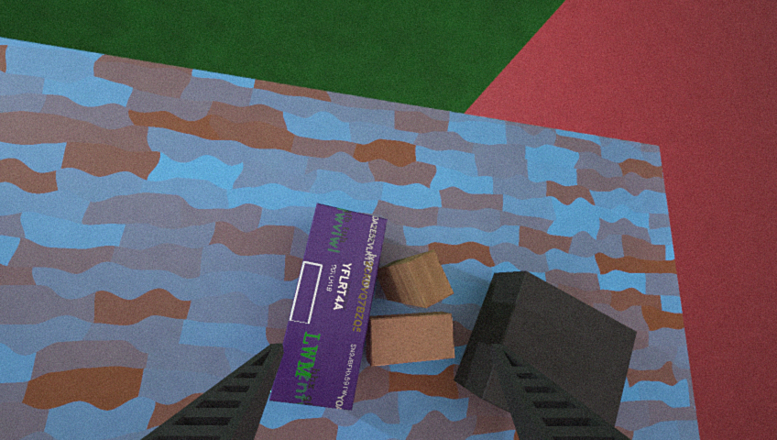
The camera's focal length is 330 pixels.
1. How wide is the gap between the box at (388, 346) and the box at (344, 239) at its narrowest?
Approx. 0.6 cm.
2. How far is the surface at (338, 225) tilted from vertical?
Approx. 90°.
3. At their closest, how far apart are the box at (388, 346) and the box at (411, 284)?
Approx. 1.0 cm.
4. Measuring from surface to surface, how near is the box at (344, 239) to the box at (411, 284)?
Approx. 0.6 cm.
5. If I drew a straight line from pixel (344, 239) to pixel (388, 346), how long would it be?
Approx. 7.9 cm.
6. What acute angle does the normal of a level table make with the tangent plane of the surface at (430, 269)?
Approx. 90°.
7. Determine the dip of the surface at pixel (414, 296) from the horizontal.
Approx. 90°.
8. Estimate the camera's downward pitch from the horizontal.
Approx. 73°.
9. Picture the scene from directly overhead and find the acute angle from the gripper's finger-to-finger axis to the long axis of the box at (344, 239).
Approx. 80°.
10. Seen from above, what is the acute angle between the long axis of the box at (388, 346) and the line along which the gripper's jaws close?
Approx. 3°.
